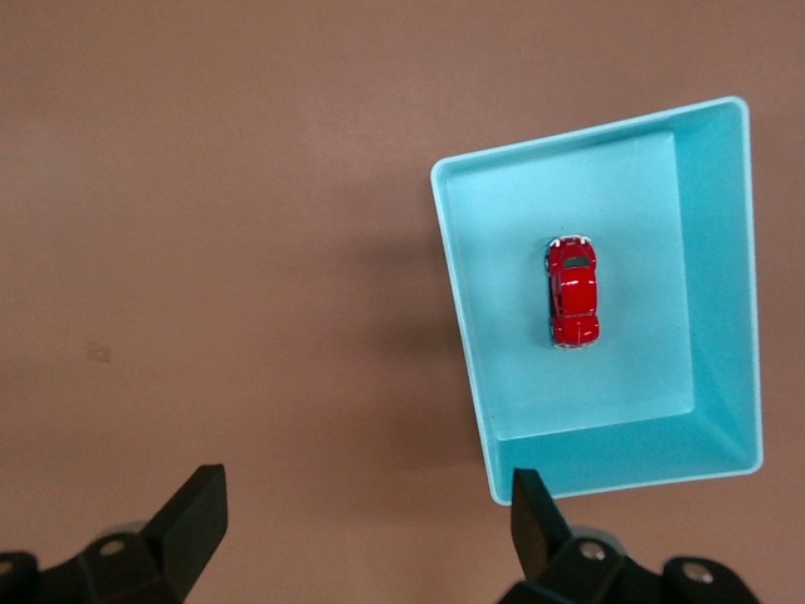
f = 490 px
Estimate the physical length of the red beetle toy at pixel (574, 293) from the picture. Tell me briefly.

Around 10.8 centimetres long.

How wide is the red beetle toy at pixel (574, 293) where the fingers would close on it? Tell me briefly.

Around 4.4 centimetres, I'd say.

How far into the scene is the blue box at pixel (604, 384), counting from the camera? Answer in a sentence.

Its depth is about 52.0 centimetres.

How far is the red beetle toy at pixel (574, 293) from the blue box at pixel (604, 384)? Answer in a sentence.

My estimate is 12.2 centimetres.

